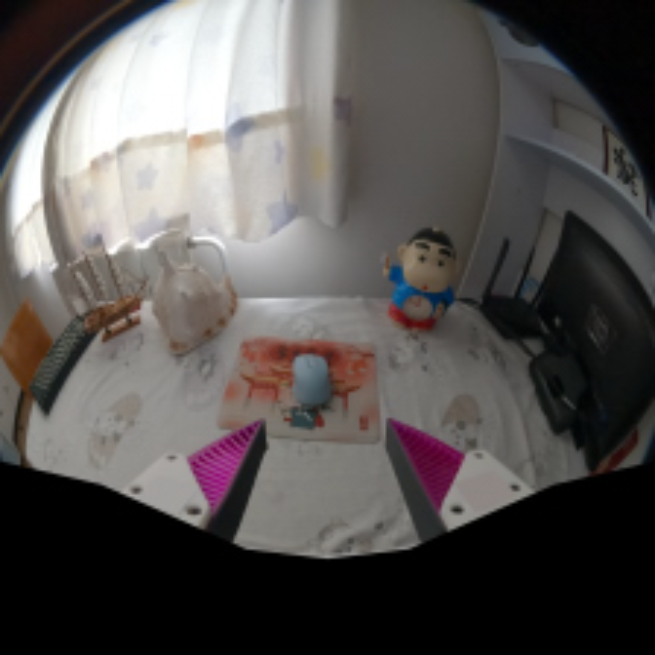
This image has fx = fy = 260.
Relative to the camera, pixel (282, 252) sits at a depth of 75.5 cm.
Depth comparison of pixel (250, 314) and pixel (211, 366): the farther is pixel (250, 314).
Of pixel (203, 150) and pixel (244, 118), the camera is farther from pixel (203, 150).
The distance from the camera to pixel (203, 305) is 45.7 cm.
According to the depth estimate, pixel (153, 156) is 45.9 cm from the camera.
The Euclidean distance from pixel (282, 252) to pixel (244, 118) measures 43.3 cm.
